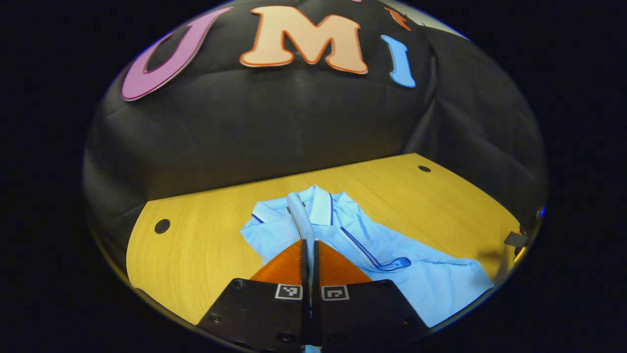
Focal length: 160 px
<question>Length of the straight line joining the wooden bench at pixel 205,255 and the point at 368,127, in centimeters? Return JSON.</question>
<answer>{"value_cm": 53.6}</answer>
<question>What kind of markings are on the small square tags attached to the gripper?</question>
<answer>Black-and-white marker patterns</answer>
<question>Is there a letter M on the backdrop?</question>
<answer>Yes, there is a large letter M on the backdrop.</answer>
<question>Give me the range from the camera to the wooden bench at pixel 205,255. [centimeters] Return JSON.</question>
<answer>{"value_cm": 19.0}</answer>
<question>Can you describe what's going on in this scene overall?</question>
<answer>A gripper with orange fingers is reaching toward a light blue collared garment spread out on a wooden table. Behind the table hangs a dark backdrop decorated with large colourful letters. The view is rounded, with black around the edges, as if seen through a fisheye lens.</answer>
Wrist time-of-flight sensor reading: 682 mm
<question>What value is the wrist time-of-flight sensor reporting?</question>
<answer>682 mm</answer>
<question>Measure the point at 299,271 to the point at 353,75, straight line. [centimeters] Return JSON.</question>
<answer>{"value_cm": 45.3}</answer>
